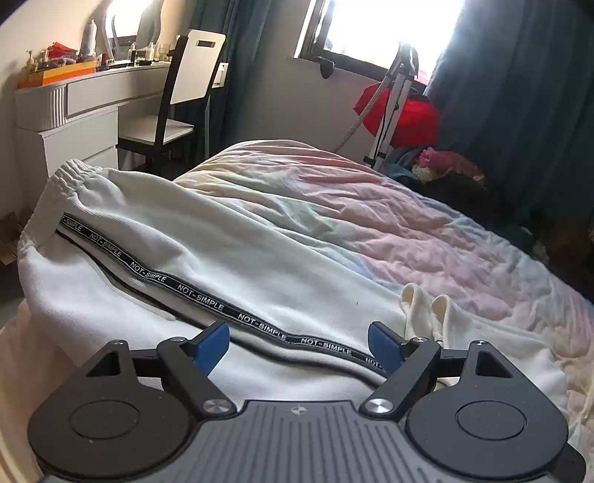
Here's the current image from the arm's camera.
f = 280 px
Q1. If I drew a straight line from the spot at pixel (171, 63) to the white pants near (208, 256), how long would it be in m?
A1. 1.052

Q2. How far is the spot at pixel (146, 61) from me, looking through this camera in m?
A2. 0.870

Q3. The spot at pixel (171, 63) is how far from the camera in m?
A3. 0.819

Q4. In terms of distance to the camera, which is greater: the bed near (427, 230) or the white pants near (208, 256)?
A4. bed

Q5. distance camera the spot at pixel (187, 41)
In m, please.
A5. 0.770

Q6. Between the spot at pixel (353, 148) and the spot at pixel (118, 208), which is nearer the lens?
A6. spot at pixel (118, 208)

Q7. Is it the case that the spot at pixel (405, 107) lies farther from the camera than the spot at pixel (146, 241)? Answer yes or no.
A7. Yes.

